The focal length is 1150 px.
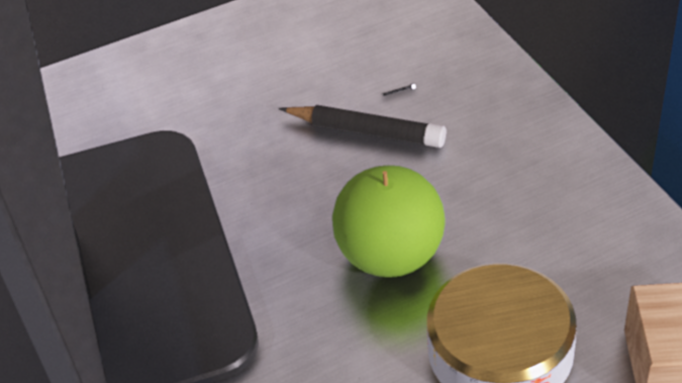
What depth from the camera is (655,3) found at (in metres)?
2.05

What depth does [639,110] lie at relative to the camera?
1862 millimetres

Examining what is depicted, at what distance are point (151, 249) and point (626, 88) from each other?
132.3 cm

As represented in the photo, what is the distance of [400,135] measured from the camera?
795 mm

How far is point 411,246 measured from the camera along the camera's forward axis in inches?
26.81

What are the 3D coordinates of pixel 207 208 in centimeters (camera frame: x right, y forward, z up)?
(-8.8, 76.0, -1.1)

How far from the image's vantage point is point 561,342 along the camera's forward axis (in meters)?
0.63

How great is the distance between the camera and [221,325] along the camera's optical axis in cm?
69.2

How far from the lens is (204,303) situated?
0.70 meters

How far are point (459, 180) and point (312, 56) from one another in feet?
0.57

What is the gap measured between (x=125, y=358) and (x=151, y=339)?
19 mm

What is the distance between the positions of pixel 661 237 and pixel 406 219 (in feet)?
0.56

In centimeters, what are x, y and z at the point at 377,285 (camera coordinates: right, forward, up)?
(2.3, 71.6, -5.9)

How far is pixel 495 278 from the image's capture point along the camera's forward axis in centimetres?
66.8

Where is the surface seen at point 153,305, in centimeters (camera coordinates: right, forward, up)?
(-11.5, 70.7, -7.0)

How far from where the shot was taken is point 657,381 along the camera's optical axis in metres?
0.62
